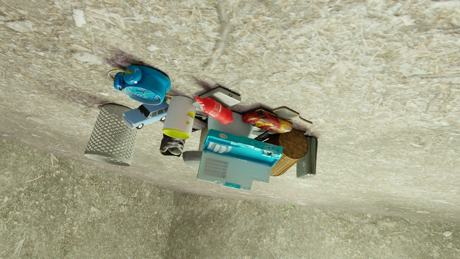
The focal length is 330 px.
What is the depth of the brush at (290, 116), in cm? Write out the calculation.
Edge pixels: (273, 109), (312, 125)
Actual span parallel to the image plane: about 11.9 cm
Span in the image = sqrt((312 - 273)^2 + (125 - 109)^2) = 42 px
Distance = focal length * actual span / span in the image = 330 * 11.9 / 42 = 93.5 cm
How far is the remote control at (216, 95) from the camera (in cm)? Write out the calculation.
Edge pixels: (193, 101), (241, 97)
Actual span parallel to the image plane: about 13.1 cm
Span in the image = sqrt((241 - 193)^2 + (101 - 97)^2) = 48 px
Distance = focal length * actual span / span in the image = 330 * 13.1 / 48 = 90.1 cm
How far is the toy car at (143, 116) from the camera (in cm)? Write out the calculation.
Edge pixels: (124, 121), (168, 105)
Actual span parallel to the image plane: about 13.6 cm
Span in the image = sqrt((168 - 124)^2 + (121 - 105)^2) = 47 px
Distance = focal length * actual span / span in the image = 330 * 13.6 / 47 = 95.5 cm
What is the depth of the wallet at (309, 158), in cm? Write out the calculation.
Edge pixels: (308, 136), (305, 178)
Actual span parallel to the image plane: about 14.1 cm
Span in the image = sqrt((308 - 305)^2 + (178 - 136)^2) = 42 px
Distance = focal length * actual span / span in the image = 330 * 14.1 / 42 = 110.8 cm
